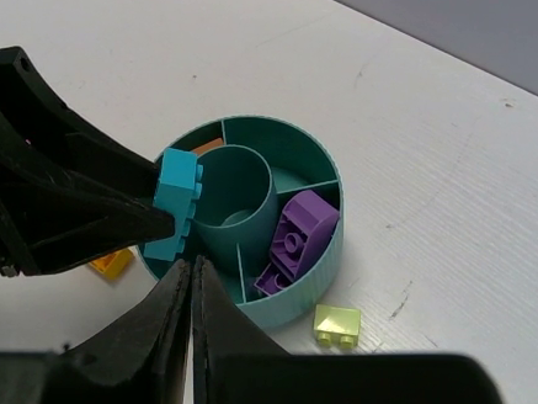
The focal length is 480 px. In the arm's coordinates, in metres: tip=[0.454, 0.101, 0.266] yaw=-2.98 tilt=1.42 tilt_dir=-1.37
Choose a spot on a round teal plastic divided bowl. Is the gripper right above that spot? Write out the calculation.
Round teal plastic divided bowl: at (309, 298)
Where the gripper would land: (279, 403)
Gap right in the picture ≈ 0.030 m
Gap up in the picture ≈ 0.063 m
Picture right, in the arm's axes = (cos(yaw), sin(yaw)) = (cos(-2.98), sin(-2.98)) = (-0.987, -0.161)
Picture up, in the arm's axes = (-sin(yaw), cos(yaw)) = (0.161, -0.987)
Move = gap right * picture right + gap up * picture up = 0.030 * (-0.987, -0.161) + 0.063 * (0.161, -0.987) = (-0.019, -0.067) m
Target = tip + move = (0.454, 0.101) + (-0.019, -0.067) = (0.435, 0.034) m
Distance to move = sqrt((-0.019)^2 + (-0.067)^2) = 0.070 m
Lined up (within 0.02 m)? 0.070 >= 0.02, so no
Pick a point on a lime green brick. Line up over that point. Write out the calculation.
Lime green brick: at (337, 325)
Where the gripper would land: (279, 403)
Gap right in the picture ≈ 0.047 m
Gap up in the picture ≈ 0.047 m
Picture right, in the arm's axes = (cos(yaw), sin(yaw)) = (cos(-2.98), sin(-2.98)) = (-0.987, -0.161)
Picture up, in the arm's axes = (-sin(yaw), cos(yaw)) = (0.161, -0.987)
Move = gap right * picture right + gap up * picture up = 0.047 * (-0.987, -0.161) + 0.047 * (0.161, -0.987) = (-0.039, -0.054) m
Target = tip + move = (0.454, 0.101) + (-0.039, -0.054) = (0.415, 0.047) m
Distance to move = sqrt((-0.039)^2 + (-0.054)^2) = 0.067 m
Lined up before the move (within 0.02 m)? 0.067 >= 0.02, so no
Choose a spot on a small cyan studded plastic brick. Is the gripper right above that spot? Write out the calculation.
Small cyan studded plastic brick: at (177, 197)
Where the gripper would land: (279, 403)
Gap right in the picture ≈ -0.033 m
Gap up in the picture ≈ 0.082 m
Picture right, in the arm's axes = (cos(yaw), sin(yaw)) = (cos(-2.98), sin(-2.98)) = (-0.987, -0.161)
Picture up, in the arm's axes = (-sin(yaw), cos(yaw)) = (0.161, -0.987)
Move = gap right * picture right + gap up * picture up = -0.033 * (-0.987, -0.161) + 0.082 * (0.161, -0.987) = (0.046, -0.076) m
Target = tip + move = (0.454, 0.101) + (0.046, -0.076) = (0.500, 0.025) m
Distance to move = sqrt(0.046^2 + (-0.076)^2) = 0.089 m
Lined up (within 0.02 m)? 0.089 >= 0.02, so no
